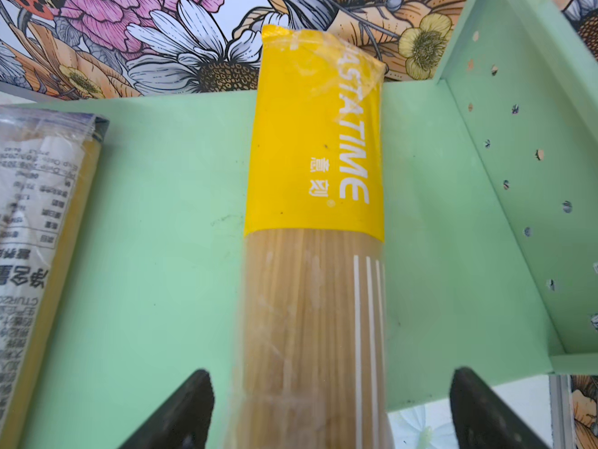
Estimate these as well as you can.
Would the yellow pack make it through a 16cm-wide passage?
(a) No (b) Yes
b
